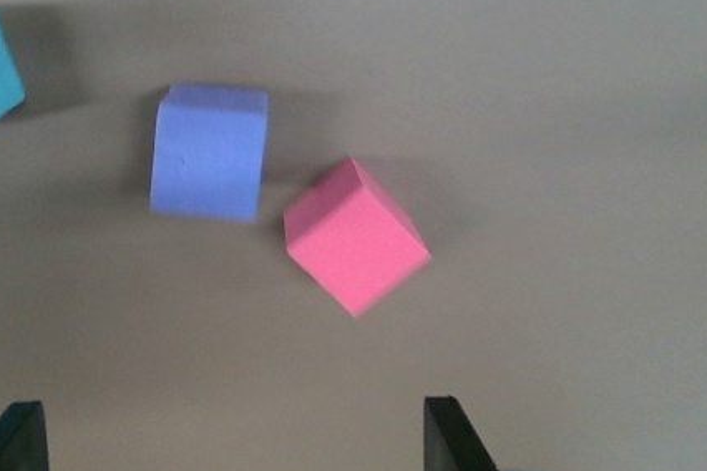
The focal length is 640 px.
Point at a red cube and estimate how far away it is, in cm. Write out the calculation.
Pixel: (354, 236)
Opposite edges: (308, 190), (395, 285)
Apparent span = √((395 − 308)² + (285 − 190)²) = 129 px
Real span ≈ 8.1 cm
Distance from the camera = focal length × real span ÷ apparent span = 640 × 8.1 ÷ 129 = 40.2 cm
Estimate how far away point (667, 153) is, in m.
0.414
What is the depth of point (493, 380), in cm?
47.3
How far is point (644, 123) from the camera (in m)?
0.407
